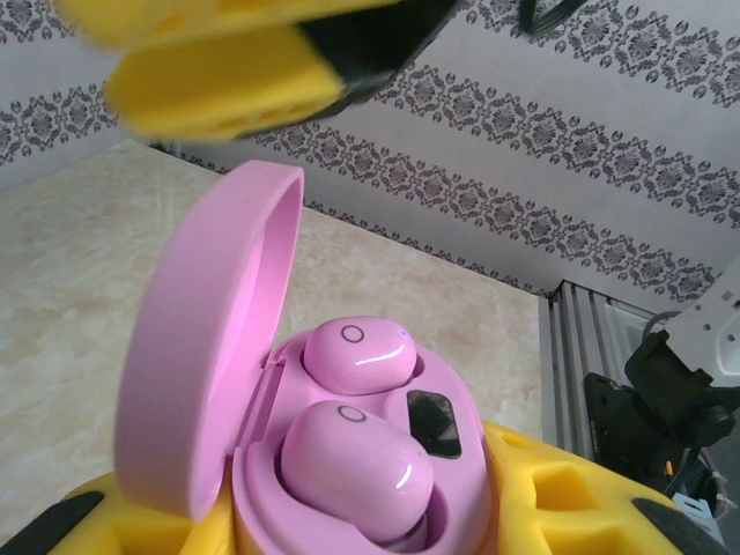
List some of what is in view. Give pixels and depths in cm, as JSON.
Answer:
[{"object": "pink charging case", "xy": [463, 463], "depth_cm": 7.0}]

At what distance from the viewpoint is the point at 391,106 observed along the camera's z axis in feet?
2.214

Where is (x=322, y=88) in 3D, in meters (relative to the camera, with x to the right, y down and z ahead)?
(-0.012, -0.056, 0.131)

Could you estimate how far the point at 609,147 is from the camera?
2.022 ft

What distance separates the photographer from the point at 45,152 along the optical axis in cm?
60.3

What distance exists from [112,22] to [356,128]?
0.669m

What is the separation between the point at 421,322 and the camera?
1.872ft

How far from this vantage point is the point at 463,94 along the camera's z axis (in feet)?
2.088

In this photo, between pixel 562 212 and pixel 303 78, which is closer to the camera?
pixel 303 78

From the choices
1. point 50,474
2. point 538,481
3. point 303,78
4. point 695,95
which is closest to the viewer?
point 538,481

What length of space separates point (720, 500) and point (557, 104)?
1.628ft

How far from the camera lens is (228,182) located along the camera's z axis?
0.063m

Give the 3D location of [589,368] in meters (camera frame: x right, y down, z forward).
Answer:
(0.291, 0.111, 0.579)

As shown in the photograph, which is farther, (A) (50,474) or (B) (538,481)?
(A) (50,474)

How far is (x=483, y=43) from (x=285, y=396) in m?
0.640

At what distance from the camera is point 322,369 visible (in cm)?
8.2

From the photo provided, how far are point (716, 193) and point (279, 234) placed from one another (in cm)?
72.5

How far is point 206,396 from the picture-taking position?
0.050 m
